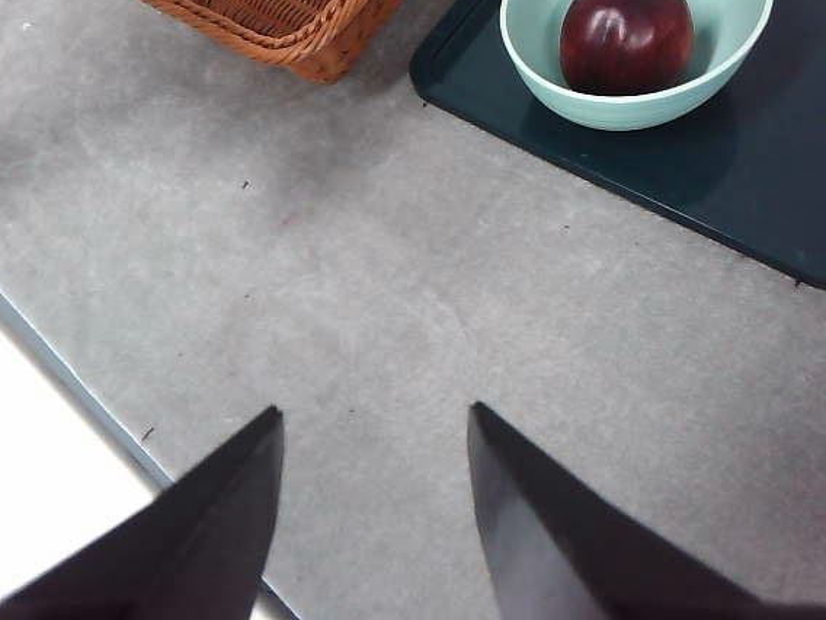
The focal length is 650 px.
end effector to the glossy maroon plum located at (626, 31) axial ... 21.9 cm.
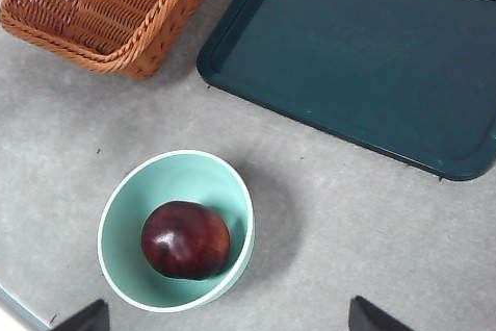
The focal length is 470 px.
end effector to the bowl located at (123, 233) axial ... 22.2 cm.
